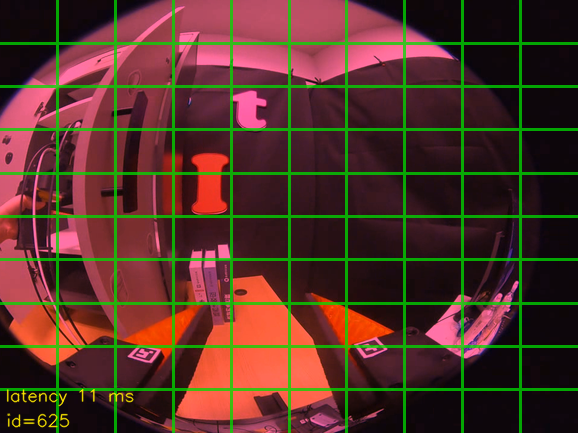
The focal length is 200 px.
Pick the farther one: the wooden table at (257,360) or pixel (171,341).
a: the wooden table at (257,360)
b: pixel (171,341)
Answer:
a
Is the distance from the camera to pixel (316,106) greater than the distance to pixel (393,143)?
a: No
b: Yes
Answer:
b
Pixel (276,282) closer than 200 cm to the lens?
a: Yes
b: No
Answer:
a
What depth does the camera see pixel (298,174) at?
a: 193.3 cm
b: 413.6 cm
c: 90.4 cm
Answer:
c
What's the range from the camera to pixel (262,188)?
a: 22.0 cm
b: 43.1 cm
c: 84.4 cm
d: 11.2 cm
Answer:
c
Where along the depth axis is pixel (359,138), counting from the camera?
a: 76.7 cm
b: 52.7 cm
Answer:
a
